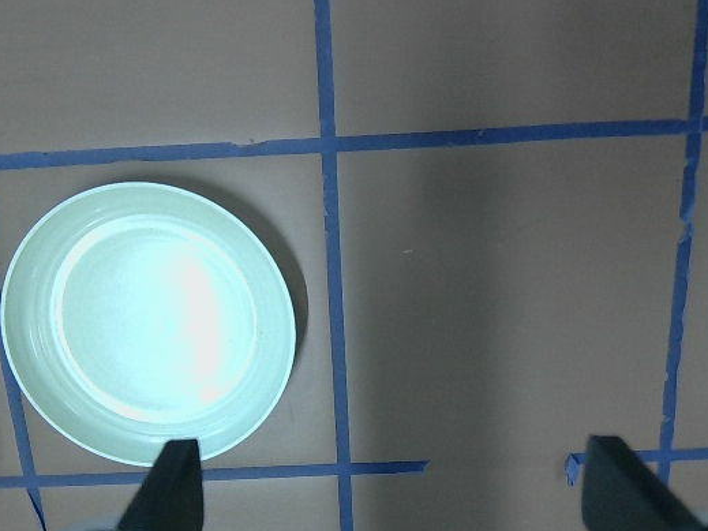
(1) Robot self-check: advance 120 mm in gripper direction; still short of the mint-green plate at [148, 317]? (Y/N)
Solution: Y
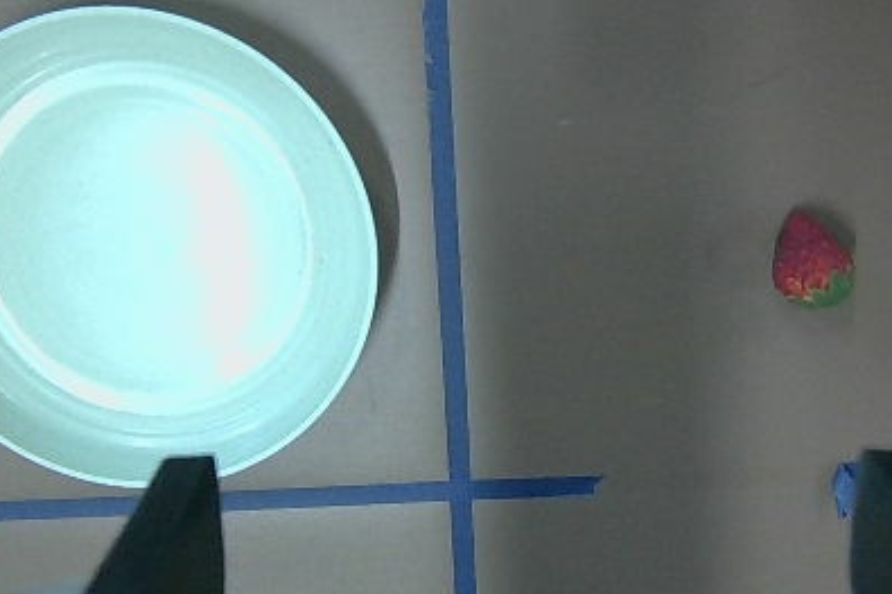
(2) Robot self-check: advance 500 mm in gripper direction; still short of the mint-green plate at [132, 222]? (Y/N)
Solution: N
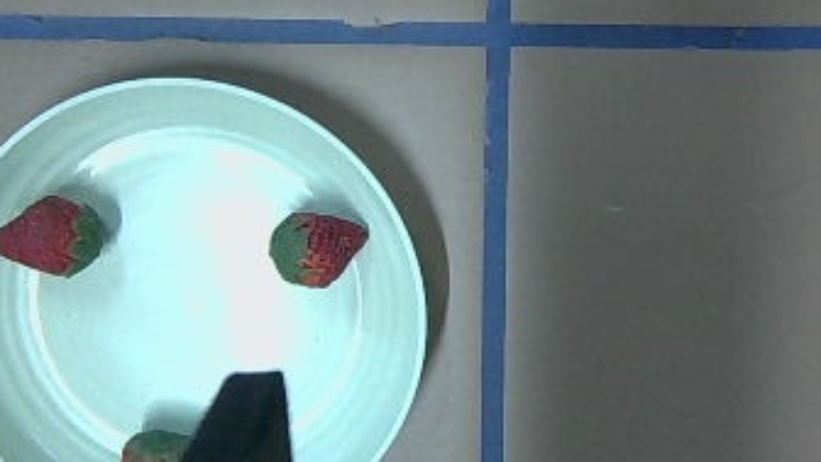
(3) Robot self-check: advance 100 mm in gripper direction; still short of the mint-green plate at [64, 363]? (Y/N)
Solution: Y
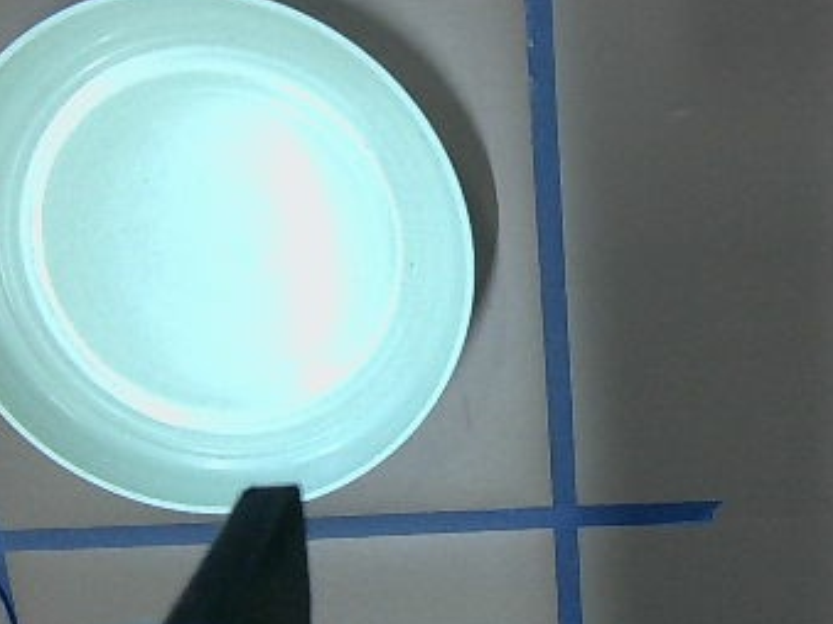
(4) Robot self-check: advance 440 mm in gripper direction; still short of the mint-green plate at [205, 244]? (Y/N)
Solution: N
